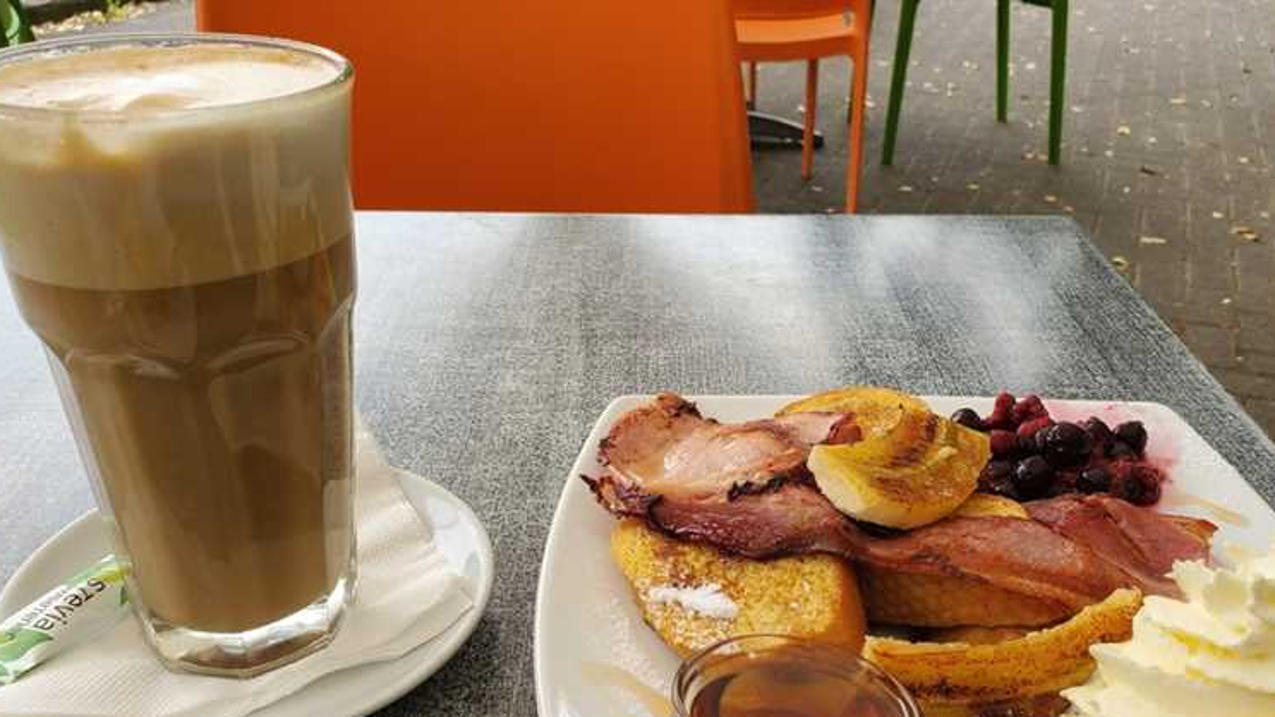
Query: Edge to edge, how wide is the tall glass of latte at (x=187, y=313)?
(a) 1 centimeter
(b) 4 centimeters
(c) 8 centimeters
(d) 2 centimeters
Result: (c) 8 centimeters
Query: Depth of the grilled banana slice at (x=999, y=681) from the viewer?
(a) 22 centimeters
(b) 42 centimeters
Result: (b) 42 centimeters
